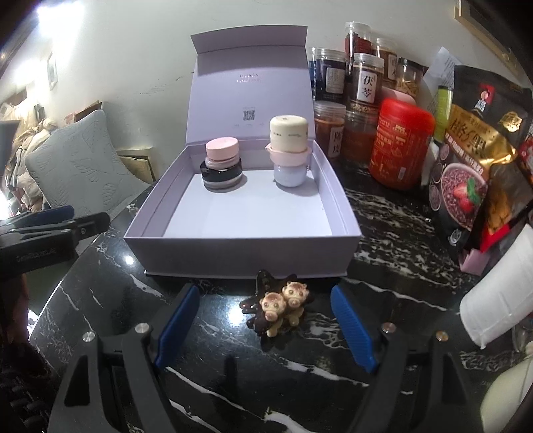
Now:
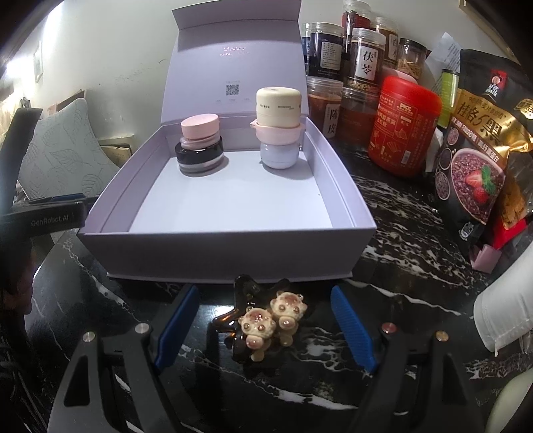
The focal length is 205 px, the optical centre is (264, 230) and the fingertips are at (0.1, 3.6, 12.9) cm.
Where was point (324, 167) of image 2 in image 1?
[327, 185]
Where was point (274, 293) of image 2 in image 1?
[285, 283]
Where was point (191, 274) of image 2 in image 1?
[217, 272]
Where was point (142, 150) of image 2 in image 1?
[172, 168]
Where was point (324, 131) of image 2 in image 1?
[329, 151]
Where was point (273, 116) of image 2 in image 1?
[285, 142]
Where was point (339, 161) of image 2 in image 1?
[338, 180]
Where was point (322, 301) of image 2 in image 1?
[323, 293]
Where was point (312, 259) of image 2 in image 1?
[313, 259]
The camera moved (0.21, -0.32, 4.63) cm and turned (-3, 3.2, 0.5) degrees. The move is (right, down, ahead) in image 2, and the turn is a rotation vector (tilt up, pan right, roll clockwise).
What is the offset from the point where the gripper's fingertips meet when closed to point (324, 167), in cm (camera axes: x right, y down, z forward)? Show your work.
In image 1: (327, 185)
Lens distortion: small
Without the rotation = (327, 185) rotated by (3, -3.2, -0.5) degrees = (315, 174)
Parallax in x = 315 − 324 = -9 px, too small to triangulate
Estimated depth ≈ 20.5 cm
Right of the camera ≈ 6.4 cm
Down from the camera ≈ -6.7 cm
From the fingertips = (right, down, depth) − fingertips = (6.4, -6.7, 20.5) − (0.1, 3.6, 12.9) = (6.3, -10.3, 7.6) cm
Would closing now pinch that exact spot? no
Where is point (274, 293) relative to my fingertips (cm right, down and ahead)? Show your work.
In image 1: (285, 283)
Lens distortion: small
Without the rotation = (285, 283) rotated by (3, -3.2, -0.5) degrees = (274, 271)
Parallax in y = 271 − 293 = -22 px
Pixels from centre = 271 − 230 = 41 px
Depth = (focal length × move down − pixels from centre × move ahead) / parallax = (205 × (-0.32) − 41 × 4.63) / (-22) = (-65.6 − 189.83) / (-22) = -255.43 / (-22) = 11.6 cm
Right of the camera = (x − centre x) × depth / focal length = (274 − 264) × 11.6 / 205 = 0.6 cm
Down from the camera = (y − centre y) × depth / focal length = (293 − 230) × 11.6 / 205 = 3.6 cm
From the fingertips = (right, down, depth) − fingertips = (0.6, 3.6, 11.6) − (0.1, 3.6, 12.9) = (0.5, 0.0, -1.3) cm
Would closing now pinch that exact spot? yes
